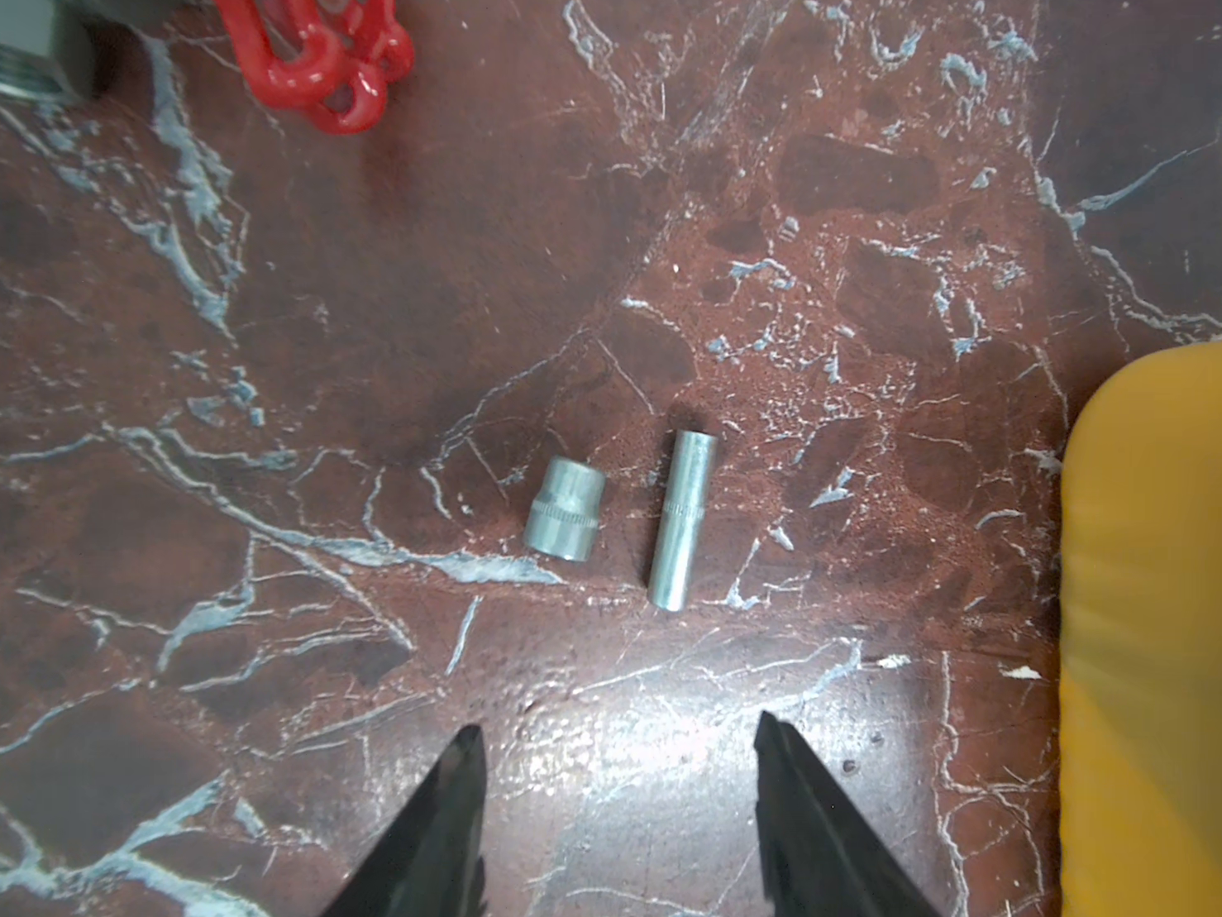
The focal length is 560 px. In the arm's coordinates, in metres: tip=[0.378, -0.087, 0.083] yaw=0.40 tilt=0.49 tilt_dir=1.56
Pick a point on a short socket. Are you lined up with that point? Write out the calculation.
Short socket: pixel (562, 522)
Where the gripper would land: (577, 616)
Offset right in the picture ~ -0.005 m
Offset up in the picture ~ 0.028 m
Picture right, in the arm's axes = (cos(yaw), sin(yaw)) = (cos(0.40), sin(0.40)) = (0.921, 0.389)
Picture up, in the arm's axes = (-sin(yaw), cos(yaw)) = (-0.389, 0.921)
Move = offset right * picture right + offset up * picture up = -0.005 * (0.921, 0.389) + 0.028 * (-0.389, 0.921) = (-0.015, 0.024) m
Goal = tip + move = (0.378, -0.087) + (-0.015, 0.024) = (0.363, -0.063) m
Length of the move = sqrt((-0.015)**2 + 0.024**2) = 0.028 m
Lined up (within 0.02 m)? 0.028 >= 0.02, so no
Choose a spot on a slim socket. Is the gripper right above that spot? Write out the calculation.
Slim socket: pixel (694, 446)
Where the gripper would land: (577, 616)
Offset right in the picture ~ 0.031 m
Offset up in the picture ~ 0.045 m
Picture right, in the arm's axes = (cos(yaw), sin(yaw)) = (cos(0.40), sin(0.40)) = (0.921, 0.389)
Picture up, in the arm's axes = (-sin(yaw), cos(yaw)) = (-0.389, 0.921)
Move = offset right * picture right + offset up * picture up = 0.031 * (0.921, 0.389) + 0.045 * (-0.389, 0.921) = (0.011, 0.054) m
Goal = tip + move = (0.378, -0.087) + (0.011, 0.054) = (0.389, -0.033) m
Length of the move = sqrt(0.011**2 + 0.054**2) = 0.055 m
Lined up (within 0.02 m)? 0.055 >= 0.02, so no
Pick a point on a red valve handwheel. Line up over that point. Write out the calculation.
Red valve handwheel: pixel (314, 74)
Where the gripper would land: (577, 616)
Offset right in the picture ~ -0.054 m
Offset up in the picture ~ 0.114 m
Picture right, in the arm's axes = (cos(yaw), sin(yaw)) = (cos(0.40), sin(0.40)) = (0.921, 0.389)
Picture up, in the arm's axes = (-sin(yaw), cos(yaw)) = (-0.389, 0.921)
Move = offset right * picture right + offset up * picture up = -0.054 * (0.921, 0.389) + 0.114 * (-0.389, 0.921) = (-0.094, 0.084) m
Goal = tip + move = (0.378, -0.087) + (-0.094, 0.084) = (0.284, -0.003) m
Length of the move = sqrt((-0.094)**2 + 0.084**2) = 0.126 m
Lined up before the move (within 0.02 m)? 0.126 >= 0.02, so no
